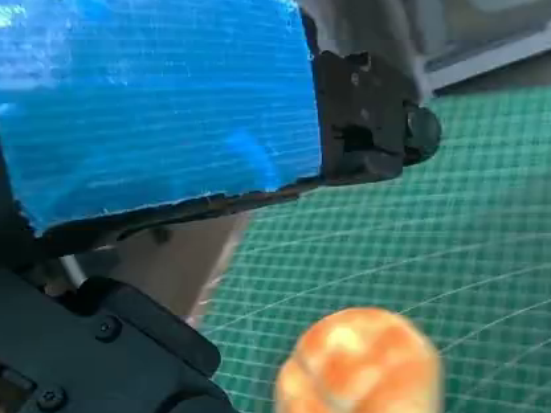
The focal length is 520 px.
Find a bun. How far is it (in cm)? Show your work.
Pixel: (360, 389)
Edges: (274, 391), (443, 391)
Span in the image = 443 − 274 = 169 px
Actual span ≈ 7.6 cm
Distance from the camera = focal length × actual span ÷ span in the image = 520 × 7.6 ÷ 169 = 23.4 cm
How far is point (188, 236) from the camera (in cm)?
150.2
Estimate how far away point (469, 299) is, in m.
0.274
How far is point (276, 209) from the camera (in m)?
0.378
